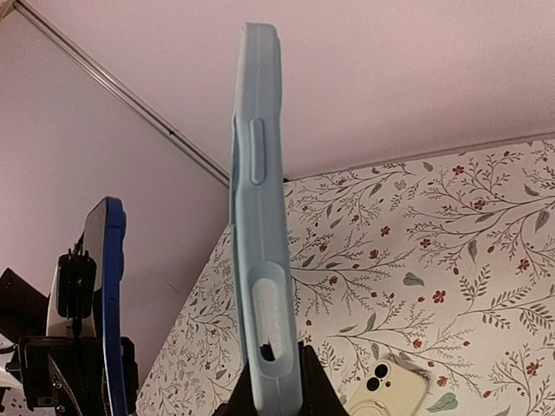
How far away from the viewer does point (x=255, y=115) sit?
7.3cm
Tell me which of point (x=75, y=170) and point (x=479, y=198) sits nearer to the lens.
point (x=479, y=198)
I'd like the distance from the camera to point (x=329, y=323).
39.2cm
Tell me how far into the scene point (x=254, y=286) sits, measured from the camera.
6.3cm
